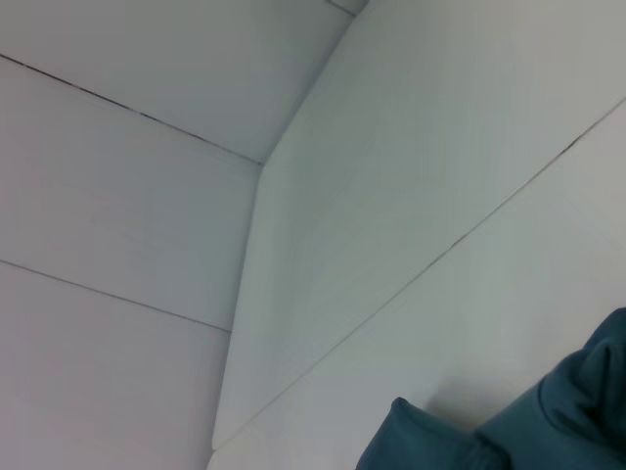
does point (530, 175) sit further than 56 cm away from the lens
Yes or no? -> No.
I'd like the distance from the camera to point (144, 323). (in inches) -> 37.8
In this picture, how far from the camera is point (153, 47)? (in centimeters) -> 103.0
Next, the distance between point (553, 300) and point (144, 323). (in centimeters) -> 75.5
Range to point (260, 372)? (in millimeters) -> 797
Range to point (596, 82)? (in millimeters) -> 363
